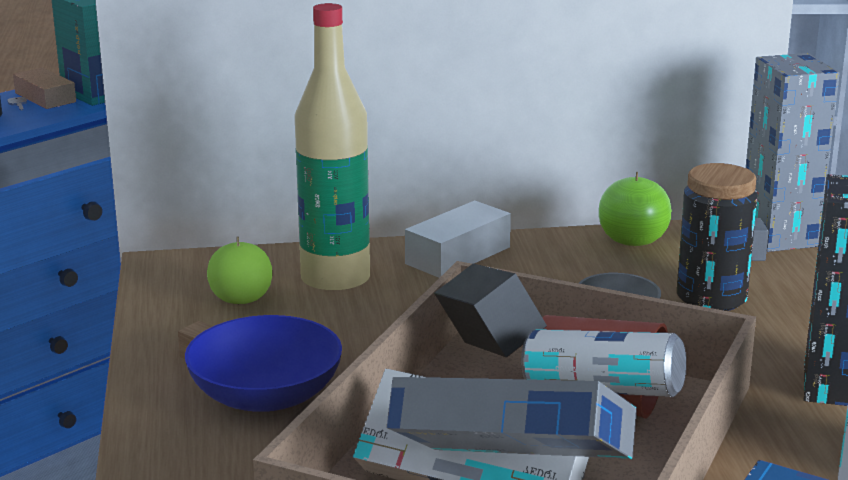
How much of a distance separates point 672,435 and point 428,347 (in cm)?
25.3

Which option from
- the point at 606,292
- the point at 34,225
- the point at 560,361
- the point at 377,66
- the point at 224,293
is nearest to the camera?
the point at 560,361

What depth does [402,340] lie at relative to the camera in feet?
4.422

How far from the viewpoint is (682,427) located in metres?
1.311

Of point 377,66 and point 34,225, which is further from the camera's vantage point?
point 34,225

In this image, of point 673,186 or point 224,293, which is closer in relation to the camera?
point 224,293

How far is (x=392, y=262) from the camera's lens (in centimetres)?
163.9

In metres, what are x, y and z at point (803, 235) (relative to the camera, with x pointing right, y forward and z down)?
(0.431, 1.664, -0.005)

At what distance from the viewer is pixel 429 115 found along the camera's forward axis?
5.716ft

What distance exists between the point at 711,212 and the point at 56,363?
1.204 m

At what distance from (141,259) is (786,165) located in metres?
0.727

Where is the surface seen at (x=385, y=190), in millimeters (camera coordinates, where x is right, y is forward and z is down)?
(-47, 1773, -60)

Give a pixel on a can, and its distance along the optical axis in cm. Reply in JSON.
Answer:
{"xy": [607, 360], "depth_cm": 123.6}

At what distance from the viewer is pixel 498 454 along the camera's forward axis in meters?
1.182

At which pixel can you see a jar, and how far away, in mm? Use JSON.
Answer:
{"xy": [717, 236], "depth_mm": 1484}

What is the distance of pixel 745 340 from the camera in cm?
131.8

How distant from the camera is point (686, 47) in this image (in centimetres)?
175.2

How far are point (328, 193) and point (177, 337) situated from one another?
0.707 feet

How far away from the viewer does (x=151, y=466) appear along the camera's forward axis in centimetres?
126.0
